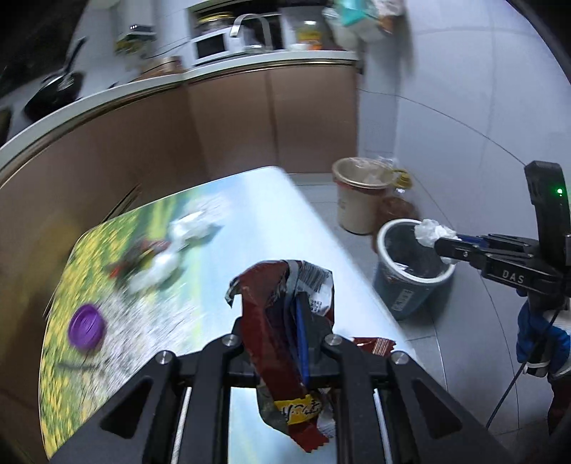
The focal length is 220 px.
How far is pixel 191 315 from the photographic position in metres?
0.243

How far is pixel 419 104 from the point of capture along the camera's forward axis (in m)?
0.581

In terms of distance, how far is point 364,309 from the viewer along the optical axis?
227mm

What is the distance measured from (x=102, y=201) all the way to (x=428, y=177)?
110.0 cm

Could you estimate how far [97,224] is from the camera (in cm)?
48.6

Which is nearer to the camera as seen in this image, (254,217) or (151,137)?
(254,217)

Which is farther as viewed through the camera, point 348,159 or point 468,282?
point 348,159

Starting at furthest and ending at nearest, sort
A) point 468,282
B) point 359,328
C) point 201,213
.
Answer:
point 468,282 → point 201,213 → point 359,328

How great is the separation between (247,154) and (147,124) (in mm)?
626

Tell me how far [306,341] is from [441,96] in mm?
773

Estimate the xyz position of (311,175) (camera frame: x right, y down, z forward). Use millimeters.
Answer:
(171, -388, 1269)

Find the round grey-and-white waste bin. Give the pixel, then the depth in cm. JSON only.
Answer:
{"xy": [410, 285], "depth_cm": 49.3}

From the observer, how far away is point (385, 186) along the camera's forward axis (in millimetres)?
750

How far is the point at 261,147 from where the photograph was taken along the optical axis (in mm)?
1163

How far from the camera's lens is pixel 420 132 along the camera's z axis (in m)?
0.635

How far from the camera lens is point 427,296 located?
21.26 inches

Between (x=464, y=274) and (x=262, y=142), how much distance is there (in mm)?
1130

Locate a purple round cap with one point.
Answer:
(86, 325)

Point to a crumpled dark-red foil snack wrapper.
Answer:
(281, 307)

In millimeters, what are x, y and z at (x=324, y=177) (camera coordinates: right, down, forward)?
(253, -381, 1265)
